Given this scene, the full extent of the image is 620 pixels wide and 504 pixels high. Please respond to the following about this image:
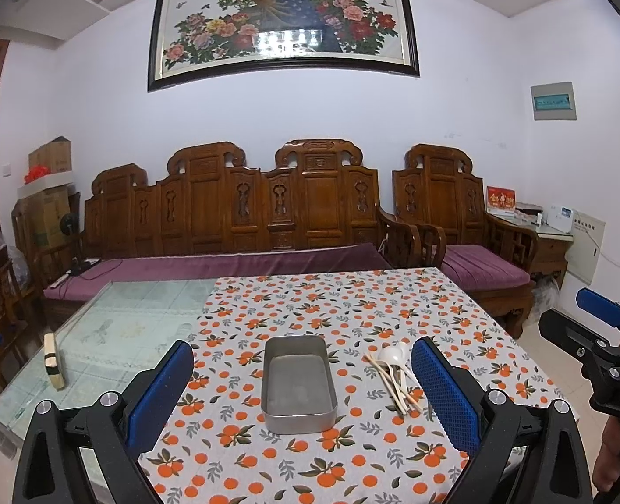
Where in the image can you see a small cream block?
(52, 361)

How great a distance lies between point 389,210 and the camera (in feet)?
5.539

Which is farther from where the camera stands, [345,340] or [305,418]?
[345,340]

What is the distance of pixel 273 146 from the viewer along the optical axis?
1.552m

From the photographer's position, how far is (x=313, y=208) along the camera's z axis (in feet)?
5.205

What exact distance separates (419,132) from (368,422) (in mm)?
1702

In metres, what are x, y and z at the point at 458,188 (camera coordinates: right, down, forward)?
(1.005, -0.437, 1.594)

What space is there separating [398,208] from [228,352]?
4.531 ft

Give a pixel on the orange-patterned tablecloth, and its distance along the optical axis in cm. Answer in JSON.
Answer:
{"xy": [302, 462], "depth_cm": 31.5}

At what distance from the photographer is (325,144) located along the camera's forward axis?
1.539 meters

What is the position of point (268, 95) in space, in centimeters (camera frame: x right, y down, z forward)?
(-24.6, -97.0, 145.1)

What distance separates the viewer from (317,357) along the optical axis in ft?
1.812

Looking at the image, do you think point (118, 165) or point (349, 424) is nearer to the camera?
point (349, 424)

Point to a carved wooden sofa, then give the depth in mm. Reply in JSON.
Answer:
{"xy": [233, 225], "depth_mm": 1574}

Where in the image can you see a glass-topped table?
(127,331)

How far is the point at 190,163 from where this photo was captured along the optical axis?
4.983ft

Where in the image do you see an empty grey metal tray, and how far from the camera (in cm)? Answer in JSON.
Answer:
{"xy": [298, 383], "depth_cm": 48.1}

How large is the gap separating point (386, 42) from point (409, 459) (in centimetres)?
202.7

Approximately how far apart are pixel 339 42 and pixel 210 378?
6.114 ft

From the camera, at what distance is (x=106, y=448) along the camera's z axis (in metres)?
0.041

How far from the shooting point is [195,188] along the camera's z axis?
5.083ft
